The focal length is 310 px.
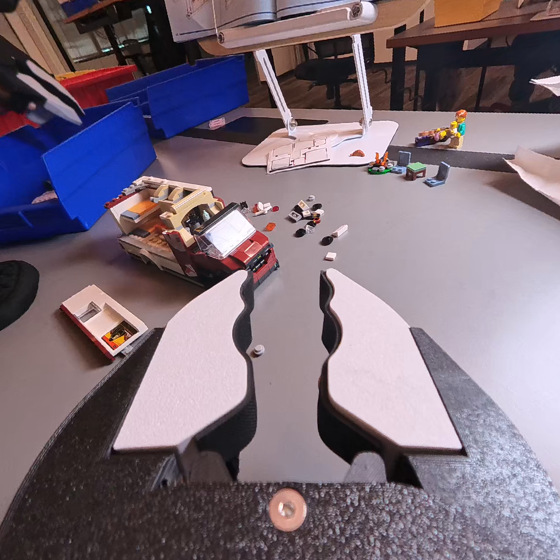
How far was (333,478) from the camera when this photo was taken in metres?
0.153

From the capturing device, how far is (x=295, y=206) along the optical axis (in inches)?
14.61

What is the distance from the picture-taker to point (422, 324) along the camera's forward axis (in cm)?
21.2

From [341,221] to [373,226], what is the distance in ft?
0.116

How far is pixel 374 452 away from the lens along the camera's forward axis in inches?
2.46

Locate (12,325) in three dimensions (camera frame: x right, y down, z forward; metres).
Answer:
(-0.260, 0.046, 0.310)

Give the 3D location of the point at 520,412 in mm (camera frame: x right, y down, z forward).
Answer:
(129, 71, 157)

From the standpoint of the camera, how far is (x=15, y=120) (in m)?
0.748

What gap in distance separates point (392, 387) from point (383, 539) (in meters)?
0.034

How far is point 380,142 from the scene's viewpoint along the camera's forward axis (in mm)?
459

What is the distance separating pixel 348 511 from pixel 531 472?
3.7 cm

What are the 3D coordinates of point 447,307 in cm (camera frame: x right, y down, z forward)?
(12.2, 2.0, 21.8)

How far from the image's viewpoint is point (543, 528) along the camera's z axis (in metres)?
0.048

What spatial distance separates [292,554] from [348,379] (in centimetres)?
3.9

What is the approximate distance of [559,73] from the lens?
1653mm

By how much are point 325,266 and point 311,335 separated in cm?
7.9

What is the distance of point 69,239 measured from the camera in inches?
17.14

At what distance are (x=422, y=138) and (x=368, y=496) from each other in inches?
18.79
